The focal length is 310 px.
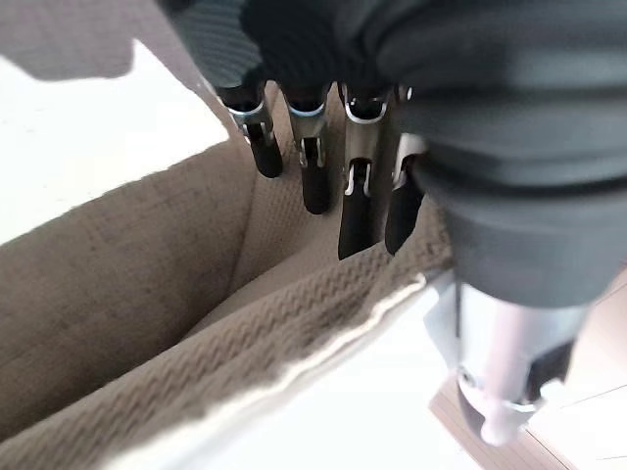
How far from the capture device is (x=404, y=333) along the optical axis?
86 mm

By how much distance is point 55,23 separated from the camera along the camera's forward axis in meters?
0.117

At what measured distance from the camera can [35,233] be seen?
12.1cm

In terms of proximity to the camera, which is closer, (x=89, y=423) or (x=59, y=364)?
(x=89, y=423)

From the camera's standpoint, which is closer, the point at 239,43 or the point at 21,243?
the point at 239,43

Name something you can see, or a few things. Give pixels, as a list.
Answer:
- woven blanket [146, 295]

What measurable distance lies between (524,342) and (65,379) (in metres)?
0.166

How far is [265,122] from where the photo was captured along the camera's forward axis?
120mm

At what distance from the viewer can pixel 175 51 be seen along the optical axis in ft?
0.449

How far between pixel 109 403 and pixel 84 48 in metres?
0.134

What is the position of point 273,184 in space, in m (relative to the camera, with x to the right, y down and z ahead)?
(-0.024, -0.035, 0.157)

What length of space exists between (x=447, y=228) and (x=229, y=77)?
66 mm

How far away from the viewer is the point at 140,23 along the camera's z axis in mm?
130

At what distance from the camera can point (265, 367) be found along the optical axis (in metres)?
0.080

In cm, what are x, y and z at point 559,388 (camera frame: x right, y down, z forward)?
(6.5, 3.7, 8.4)

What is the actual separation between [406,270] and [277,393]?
4.7 centimetres

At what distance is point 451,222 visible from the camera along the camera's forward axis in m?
0.065
